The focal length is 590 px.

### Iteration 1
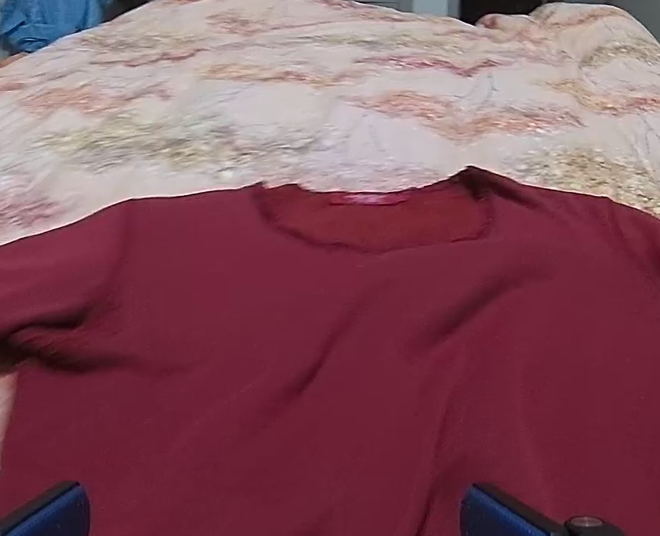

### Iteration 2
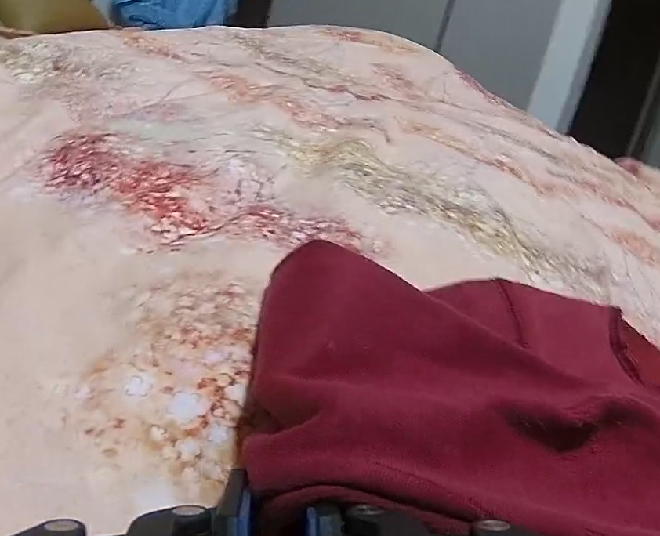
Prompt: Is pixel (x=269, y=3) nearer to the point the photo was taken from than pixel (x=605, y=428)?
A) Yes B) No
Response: B)

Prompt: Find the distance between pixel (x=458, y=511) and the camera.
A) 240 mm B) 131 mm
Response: B)

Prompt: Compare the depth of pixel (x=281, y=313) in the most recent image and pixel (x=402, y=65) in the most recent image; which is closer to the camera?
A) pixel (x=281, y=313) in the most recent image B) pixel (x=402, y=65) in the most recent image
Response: A)

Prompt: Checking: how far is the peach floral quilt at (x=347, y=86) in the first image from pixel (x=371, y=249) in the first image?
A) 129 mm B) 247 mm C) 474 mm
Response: C)

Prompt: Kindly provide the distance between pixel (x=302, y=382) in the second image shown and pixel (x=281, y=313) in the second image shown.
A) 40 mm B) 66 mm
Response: A)

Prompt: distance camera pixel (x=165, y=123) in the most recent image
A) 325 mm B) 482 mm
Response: B)

